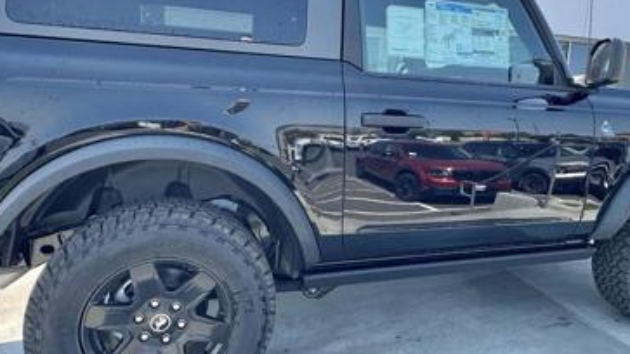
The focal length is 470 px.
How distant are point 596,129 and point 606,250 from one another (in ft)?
2.75

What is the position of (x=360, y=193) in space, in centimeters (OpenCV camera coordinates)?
(22, 7, 218)

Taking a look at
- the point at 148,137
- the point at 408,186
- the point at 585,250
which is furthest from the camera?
the point at 585,250

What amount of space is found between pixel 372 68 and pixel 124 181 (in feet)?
4.06

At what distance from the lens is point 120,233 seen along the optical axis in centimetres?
194

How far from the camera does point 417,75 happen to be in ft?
7.43

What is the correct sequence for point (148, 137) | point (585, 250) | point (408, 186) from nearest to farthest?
point (148, 137) < point (408, 186) < point (585, 250)

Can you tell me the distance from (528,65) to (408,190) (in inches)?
39.8

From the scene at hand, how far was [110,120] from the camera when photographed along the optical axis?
1.86 meters

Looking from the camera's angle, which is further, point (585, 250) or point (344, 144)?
point (585, 250)

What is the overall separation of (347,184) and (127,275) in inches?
39.0

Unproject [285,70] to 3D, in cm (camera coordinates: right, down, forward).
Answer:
(-12, -46, 204)

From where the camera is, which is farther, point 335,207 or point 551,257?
point 551,257

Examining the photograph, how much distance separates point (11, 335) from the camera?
9.32 ft

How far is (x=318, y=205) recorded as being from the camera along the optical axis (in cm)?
215

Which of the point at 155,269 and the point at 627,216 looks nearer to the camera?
the point at 155,269

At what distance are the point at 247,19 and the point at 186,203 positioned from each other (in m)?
0.84

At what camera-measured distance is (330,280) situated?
2246 millimetres

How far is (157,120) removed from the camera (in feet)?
6.22

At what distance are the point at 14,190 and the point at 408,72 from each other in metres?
1.72

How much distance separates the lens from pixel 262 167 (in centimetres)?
202

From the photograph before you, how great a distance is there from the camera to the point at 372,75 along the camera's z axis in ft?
7.05

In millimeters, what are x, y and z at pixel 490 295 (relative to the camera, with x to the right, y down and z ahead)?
(1226, 825, 3234)
